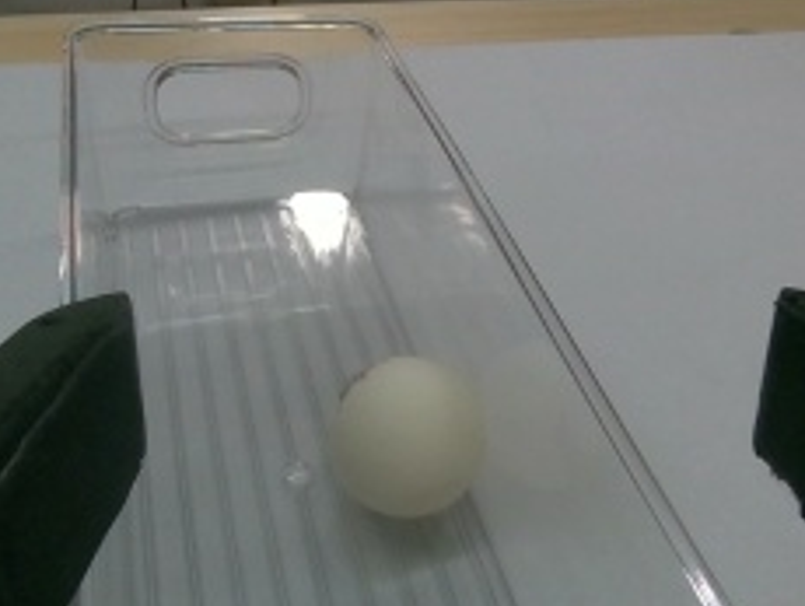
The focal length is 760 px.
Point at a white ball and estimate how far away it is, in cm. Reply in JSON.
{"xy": [407, 429], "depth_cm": 18.8}
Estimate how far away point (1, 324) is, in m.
0.25
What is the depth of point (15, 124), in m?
0.32
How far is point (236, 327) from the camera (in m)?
0.25
